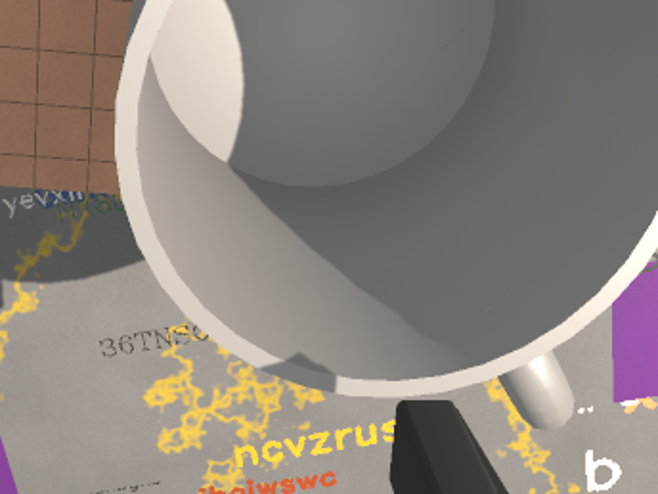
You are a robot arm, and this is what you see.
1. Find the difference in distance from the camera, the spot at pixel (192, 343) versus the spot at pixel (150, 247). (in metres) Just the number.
0.112
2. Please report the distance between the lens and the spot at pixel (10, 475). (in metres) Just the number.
0.263
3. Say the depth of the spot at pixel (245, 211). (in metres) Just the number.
0.210
